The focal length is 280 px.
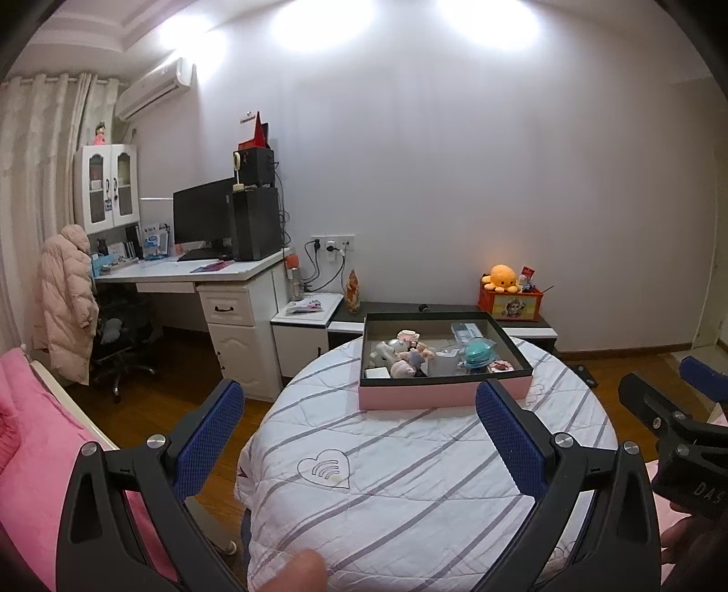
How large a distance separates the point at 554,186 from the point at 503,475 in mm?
1597

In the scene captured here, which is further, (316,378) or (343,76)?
(343,76)

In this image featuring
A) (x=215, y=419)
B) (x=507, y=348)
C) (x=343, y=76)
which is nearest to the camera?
(x=215, y=419)

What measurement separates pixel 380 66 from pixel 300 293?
141.1 centimetres

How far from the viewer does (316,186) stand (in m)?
1.467

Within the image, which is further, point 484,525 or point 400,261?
point 400,261

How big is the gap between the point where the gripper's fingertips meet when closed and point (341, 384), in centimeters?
34.9

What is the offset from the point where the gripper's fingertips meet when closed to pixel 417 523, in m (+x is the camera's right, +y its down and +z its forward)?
(0.063, 0.197, 0.089)

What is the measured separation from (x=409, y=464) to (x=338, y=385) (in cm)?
19.7

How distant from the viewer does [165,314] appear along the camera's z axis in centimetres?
209.3

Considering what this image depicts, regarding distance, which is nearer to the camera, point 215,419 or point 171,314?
point 215,419

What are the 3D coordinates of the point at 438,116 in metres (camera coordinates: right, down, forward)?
(0.433, -0.978, 1.216)

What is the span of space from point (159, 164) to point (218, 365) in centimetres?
159.5

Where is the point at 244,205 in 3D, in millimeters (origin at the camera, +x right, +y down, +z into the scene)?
(-547, -459, 1230)

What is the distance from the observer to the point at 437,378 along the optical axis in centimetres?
37.9

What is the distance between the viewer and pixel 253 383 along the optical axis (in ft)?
4.489

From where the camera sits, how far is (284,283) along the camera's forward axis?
151.9 centimetres

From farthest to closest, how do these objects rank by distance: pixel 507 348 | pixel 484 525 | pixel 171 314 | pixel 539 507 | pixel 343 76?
pixel 171 314 → pixel 343 76 → pixel 507 348 → pixel 484 525 → pixel 539 507

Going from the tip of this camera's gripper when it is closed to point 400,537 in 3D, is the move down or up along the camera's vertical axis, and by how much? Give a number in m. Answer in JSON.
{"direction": "down", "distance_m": 0.203}

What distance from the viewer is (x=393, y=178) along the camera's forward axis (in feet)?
4.546

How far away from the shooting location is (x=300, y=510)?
0.240 metres

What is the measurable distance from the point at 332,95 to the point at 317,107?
108 millimetres

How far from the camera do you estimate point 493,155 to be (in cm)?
123.6

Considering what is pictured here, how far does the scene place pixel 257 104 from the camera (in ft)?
4.362

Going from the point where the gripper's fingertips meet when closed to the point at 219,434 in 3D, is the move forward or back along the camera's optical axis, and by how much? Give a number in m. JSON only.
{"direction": "back", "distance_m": 0.048}

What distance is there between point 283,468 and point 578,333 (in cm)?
198.9

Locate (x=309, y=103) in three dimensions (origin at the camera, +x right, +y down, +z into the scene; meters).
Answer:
(-0.274, -1.116, 1.294)
